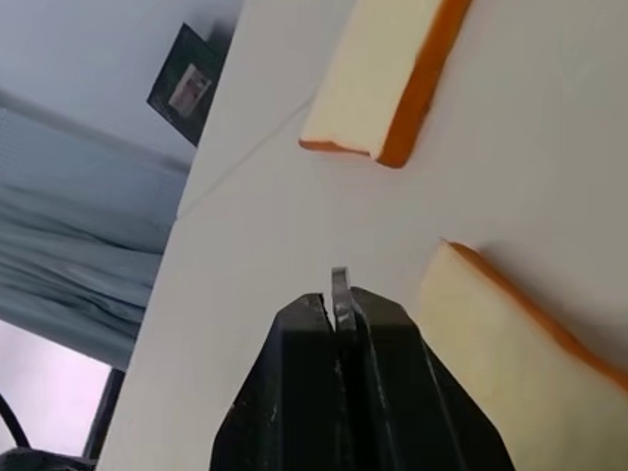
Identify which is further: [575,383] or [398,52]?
[398,52]

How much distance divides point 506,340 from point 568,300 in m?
0.02

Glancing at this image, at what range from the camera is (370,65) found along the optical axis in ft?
0.86

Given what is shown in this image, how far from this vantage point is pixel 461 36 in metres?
0.22

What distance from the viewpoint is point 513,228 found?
161 millimetres

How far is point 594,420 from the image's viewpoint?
106 mm

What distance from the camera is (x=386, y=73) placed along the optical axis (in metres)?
0.24

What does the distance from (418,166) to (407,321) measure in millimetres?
146

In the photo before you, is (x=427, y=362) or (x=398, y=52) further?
(x=398, y=52)

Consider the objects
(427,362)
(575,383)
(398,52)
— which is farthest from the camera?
(398,52)

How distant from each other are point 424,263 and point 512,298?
56mm

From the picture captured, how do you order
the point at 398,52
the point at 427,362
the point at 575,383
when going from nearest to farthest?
the point at 427,362, the point at 575,383, the point at 398,52

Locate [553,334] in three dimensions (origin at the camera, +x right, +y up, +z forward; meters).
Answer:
(0.050, -0.021, 0.125)

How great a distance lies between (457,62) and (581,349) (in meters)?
0.13

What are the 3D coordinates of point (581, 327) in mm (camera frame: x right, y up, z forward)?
(57, -20, 130)

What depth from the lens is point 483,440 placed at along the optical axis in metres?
0.07

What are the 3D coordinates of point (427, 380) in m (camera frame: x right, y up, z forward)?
(0.013, -0.017, 0.070)

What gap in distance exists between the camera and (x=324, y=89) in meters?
0.31

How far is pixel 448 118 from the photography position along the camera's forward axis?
0.696 feet

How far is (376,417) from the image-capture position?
66 mm
